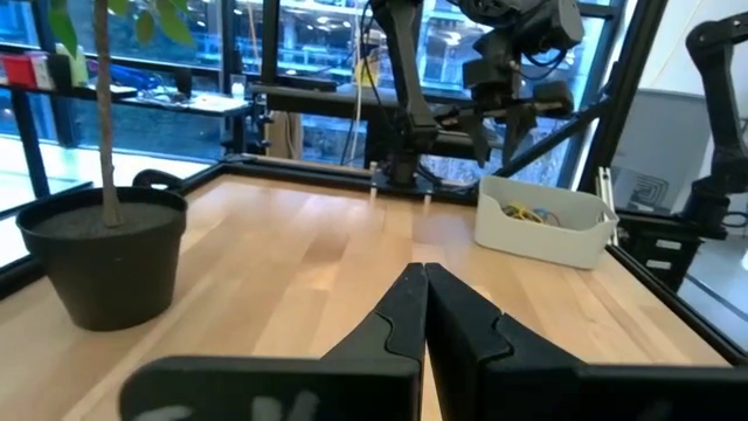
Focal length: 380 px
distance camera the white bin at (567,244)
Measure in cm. 53.6 cm
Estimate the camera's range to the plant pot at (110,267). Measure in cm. 29.0 cm
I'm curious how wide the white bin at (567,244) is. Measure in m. 0.183 m
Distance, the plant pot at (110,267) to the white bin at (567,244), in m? 0.536 m
